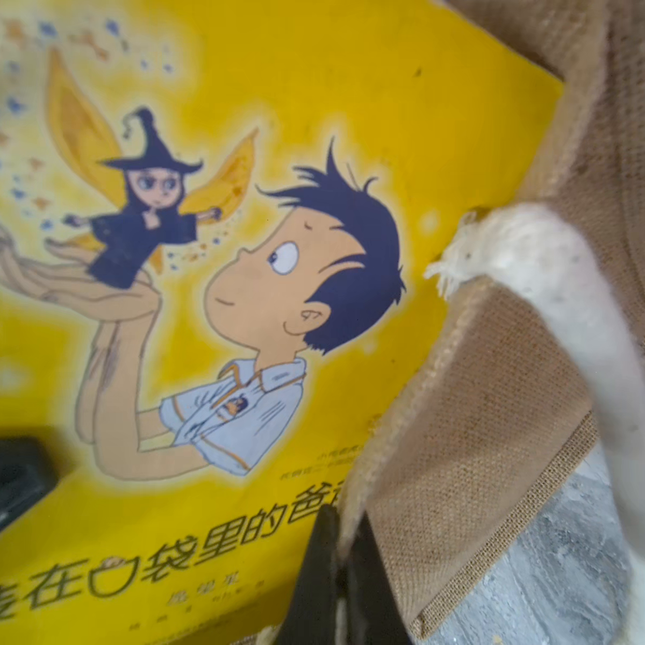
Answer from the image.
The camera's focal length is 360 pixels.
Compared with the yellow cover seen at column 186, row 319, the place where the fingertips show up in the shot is lower.
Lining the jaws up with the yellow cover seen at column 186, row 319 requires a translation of 1.2 inches left and 2.2 inches up.
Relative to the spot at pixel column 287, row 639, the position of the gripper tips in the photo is higher.
